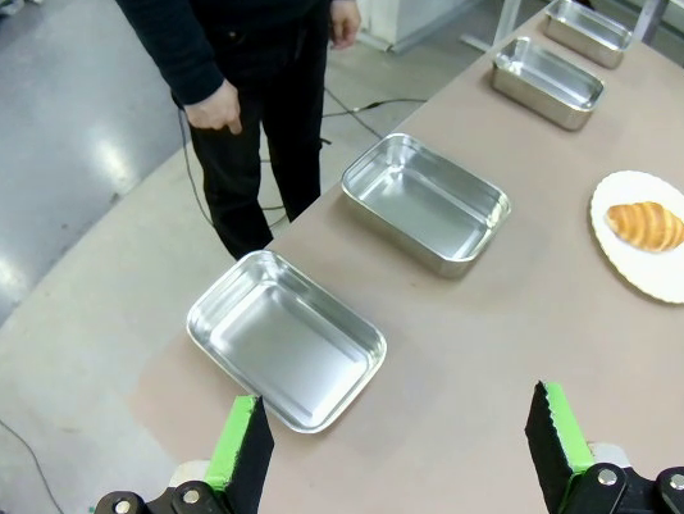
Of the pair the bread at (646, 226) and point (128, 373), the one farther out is point (128, 373).
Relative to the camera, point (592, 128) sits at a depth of 68.1 centimetres.
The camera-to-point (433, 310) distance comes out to 51.7 centimetres.
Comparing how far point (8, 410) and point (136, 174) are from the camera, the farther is point (136, 174).
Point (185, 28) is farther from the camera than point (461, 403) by 13.6 centimetres.
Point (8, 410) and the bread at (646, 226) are 189.9 centimetres apart.
